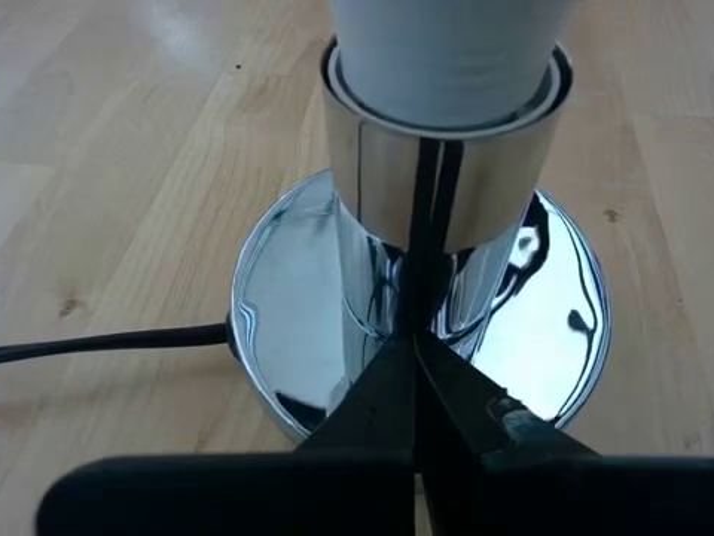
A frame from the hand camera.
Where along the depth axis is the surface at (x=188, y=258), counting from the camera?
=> About 15.4 cm from the camera.
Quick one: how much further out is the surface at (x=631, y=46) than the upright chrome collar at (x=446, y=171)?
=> The surface at (x=631, y=46) is 14.5 cm farther back.
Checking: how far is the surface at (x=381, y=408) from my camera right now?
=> About 7.0 cm.
